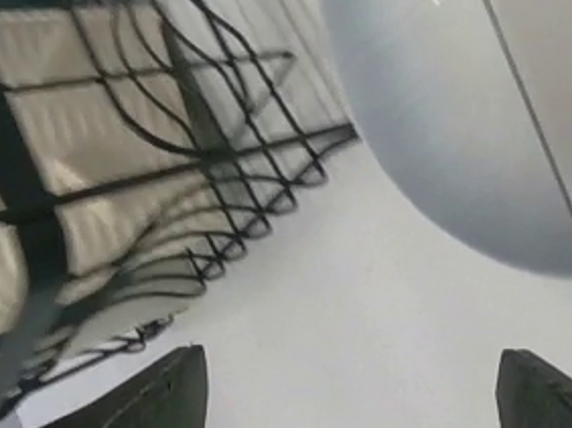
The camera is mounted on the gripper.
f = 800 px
Let me know the depth of the surface at x=497, y=120. Answer in a sentence.
Answer:
From where the picture was taken, the surface at x=497, y=120 is about 10.7 inches away.
Work out how far the surface at x=331, y=376 is from the surface at x=333, y=307. Answer in a sentence.
Answer:
The direct distance between the surface at x=331, y=376 and the surface at x=333, y=307 works out to 1.8 inches.
From the camera, how far is the surface at x=331, y=376? Answer in a sentence.
Answer:
In camera coordinates, the surface at x=331, y=376 has a depth of 16.6 inches.
